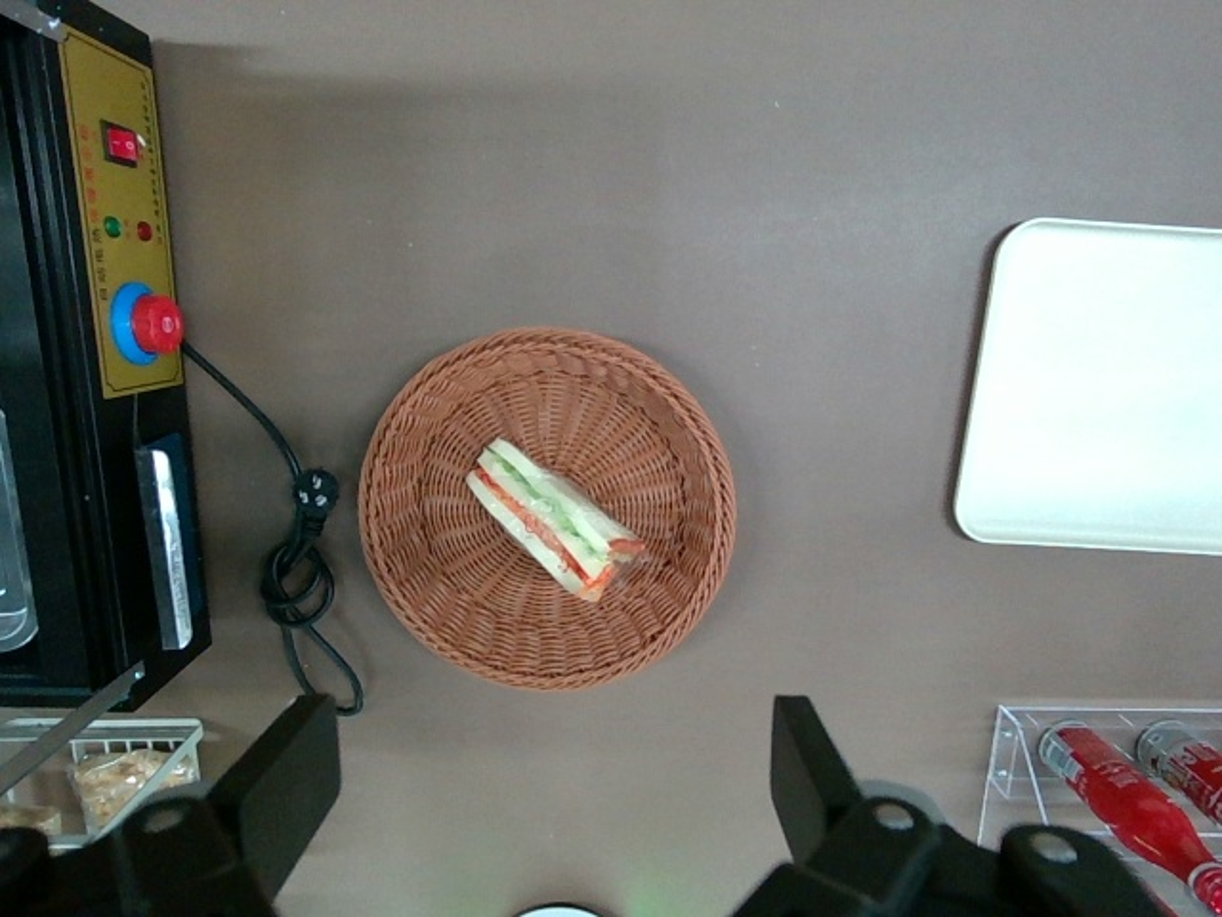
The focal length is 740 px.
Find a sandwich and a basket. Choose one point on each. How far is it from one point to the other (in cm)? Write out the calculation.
Sandwich: at (548, 516), depth ≈ 53.7 cm
Basket: at (583, 402), depth ≈ 59.4 cm
Difference across the image ≈ 9.1 cm
Depth difference = 59.4 − 53.7 = 5.7 cm
Total distance = √(difference across the image² + depth difference²) = √(9.1² + 5.7²) = 10.7 cm
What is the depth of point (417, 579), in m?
0.608
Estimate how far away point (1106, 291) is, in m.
0.588
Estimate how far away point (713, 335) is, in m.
0.599
